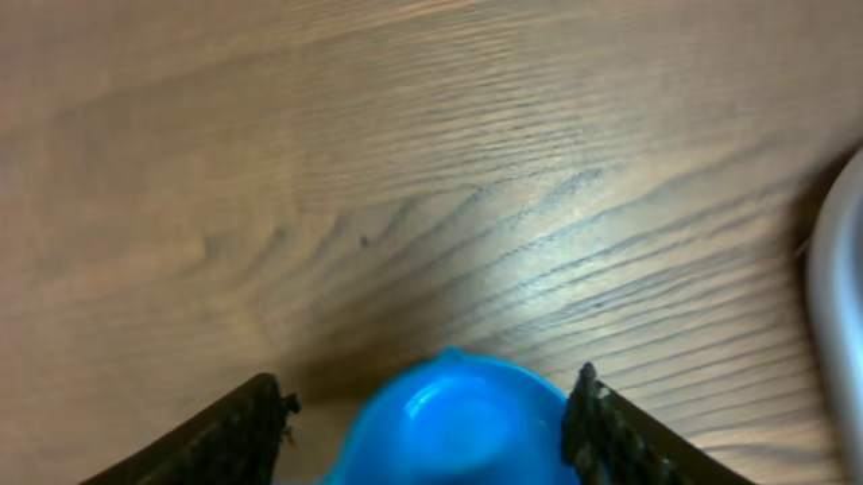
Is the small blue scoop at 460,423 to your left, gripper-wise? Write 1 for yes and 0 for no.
0
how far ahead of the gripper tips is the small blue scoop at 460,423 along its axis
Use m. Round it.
0.06 meters
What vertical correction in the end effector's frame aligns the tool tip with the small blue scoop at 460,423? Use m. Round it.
down: 0.07 meters
